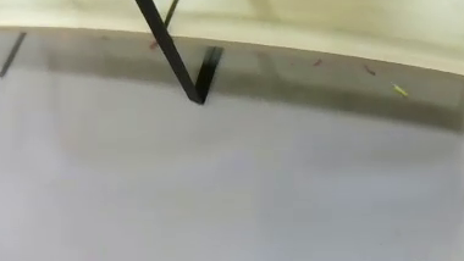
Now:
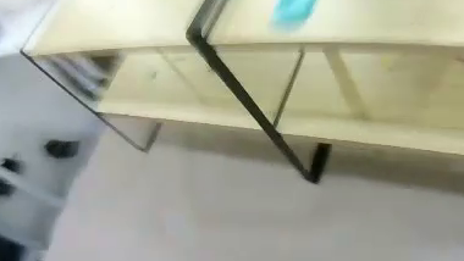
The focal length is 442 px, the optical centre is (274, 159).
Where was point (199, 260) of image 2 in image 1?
[67, 196]
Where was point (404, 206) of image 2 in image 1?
[303, 128]
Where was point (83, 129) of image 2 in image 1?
out of view
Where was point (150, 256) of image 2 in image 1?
[10, 196]
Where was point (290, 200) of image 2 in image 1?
[171, 123]
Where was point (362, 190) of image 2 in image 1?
[254, 111]
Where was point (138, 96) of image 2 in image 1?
[2, 5]
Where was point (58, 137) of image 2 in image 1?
out of view
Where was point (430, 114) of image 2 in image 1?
[347, 19]
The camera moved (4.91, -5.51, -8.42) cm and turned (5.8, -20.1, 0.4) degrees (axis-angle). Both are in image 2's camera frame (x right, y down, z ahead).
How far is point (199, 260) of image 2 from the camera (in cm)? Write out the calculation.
In image 1: (67, 196)
Lens distortion: too large to triangulate
Estimated depth ≈ 75.1 cm
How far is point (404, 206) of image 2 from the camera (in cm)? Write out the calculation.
In image 1: (303, 128)
Lens distortion: too large to triangulate
Estimated depth ≈ 63.5 cm
